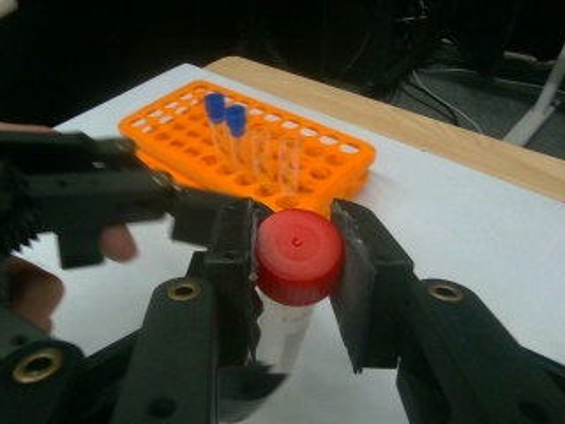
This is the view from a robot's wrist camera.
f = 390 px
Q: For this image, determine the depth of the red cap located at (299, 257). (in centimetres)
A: ~8.8 centimetres
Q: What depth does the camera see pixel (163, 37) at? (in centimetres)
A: ~123.8 centimetres
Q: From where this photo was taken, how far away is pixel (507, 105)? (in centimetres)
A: ~164.1 centimetres
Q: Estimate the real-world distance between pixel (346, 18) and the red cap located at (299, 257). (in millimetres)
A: ~1546 millimetres
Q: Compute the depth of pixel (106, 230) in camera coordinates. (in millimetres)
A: ~150 millimetres
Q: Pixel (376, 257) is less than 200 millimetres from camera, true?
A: yes
